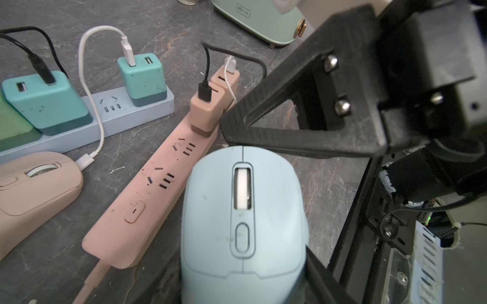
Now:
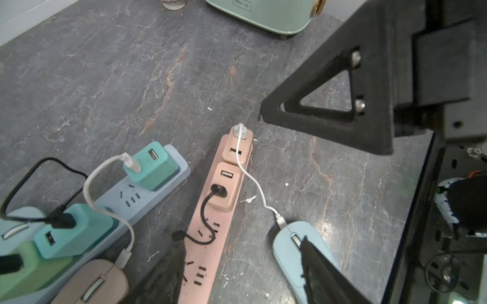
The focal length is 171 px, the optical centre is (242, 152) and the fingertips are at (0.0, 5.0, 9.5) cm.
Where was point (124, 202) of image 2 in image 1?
[103, 108]
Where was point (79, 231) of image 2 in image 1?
[55, 90]
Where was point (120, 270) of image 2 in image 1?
[78, 168]
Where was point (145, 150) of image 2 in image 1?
[142, 56]
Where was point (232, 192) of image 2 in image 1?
[215, 101]
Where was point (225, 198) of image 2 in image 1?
[208, 103]
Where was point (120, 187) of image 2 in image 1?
[102, 96]
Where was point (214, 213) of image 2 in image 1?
[192, 134]
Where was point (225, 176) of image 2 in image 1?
[212, 89]
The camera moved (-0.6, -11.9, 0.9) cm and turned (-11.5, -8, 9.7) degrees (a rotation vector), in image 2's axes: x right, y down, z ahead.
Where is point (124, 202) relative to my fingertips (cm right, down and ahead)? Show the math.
Same point in image 1: (103, 108)
Lens distortion: small
Without the rotation = (103, 108) rotated by (11.5, 8, -9.7) degrees = (125, 98)
Disparity in y = 98 − 202 = -104 px
Pixels from centre = 98 − 152 = -54 px
Depth = (focal length × move down − pixels from centre × move ahead) ÷ disparity = (171 × (-11.9) − (-54) × 0.9) ÷ (-104) = (-2034.9 − (-48.6)) ÷ (-104) = -1986.3 ÷ (-104) = 19.1 cm
Right of the camera ≈ -13.1 cm
Down from the camera ≈ 5.2 cm
Offset = (right, down, depth) − fingertips = (-13.1, 5.2, 19.1) − (0.0, 5.0, 9.5) = (-13.1, 0.2, 9.6) cm
Between the fingers? no
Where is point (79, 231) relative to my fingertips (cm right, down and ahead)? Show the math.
Same point in image 1: (55, 90)
Lens distortion: small
Without the rotation = (55, 90) rotated by (11.5, 8, -9.7) degrees = (80, 89)
Disparity in y = 89 − 231 = -142 px
Pixels from centre = 89 − 152 = -63 px
Depth = (focal length × move down − pixels from centre × move ahead) ÷ disparity = (171 × (-11.9) − (-63) × 0.9) ÷ (-142) = (-2034.9 − (-56.7)) ÷ (-142) = -1978.2 ÷ (-142) = 13.9 cm
Right of the camera ≈ -13.3 cm
Down from the camera ≈ 6.0 cm
Offset = (right, down, depth) − fingertips = (-13.3, 6.0, 13.9) − (0.0, 5.0, 9.5) = (-13.3, 1.0, 4.4) cm
Between the fingers? no
